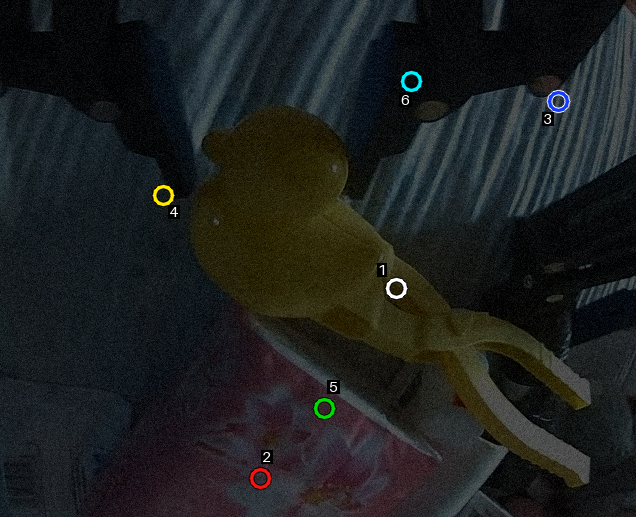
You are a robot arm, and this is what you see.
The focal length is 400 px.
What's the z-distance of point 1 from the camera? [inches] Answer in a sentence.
The depth is 4.8 inches.
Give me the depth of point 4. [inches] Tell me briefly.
About 4.7 inches from the camera.
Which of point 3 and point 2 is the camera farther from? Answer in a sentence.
My answer is point 3.
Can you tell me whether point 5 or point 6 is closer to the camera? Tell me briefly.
Closer: point 6
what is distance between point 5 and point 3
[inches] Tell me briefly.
approx 6.7 inches
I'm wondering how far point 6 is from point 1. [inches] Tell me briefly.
Best guess: 2.6 inches.
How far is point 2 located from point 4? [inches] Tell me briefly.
Roughly 3.6 inches.
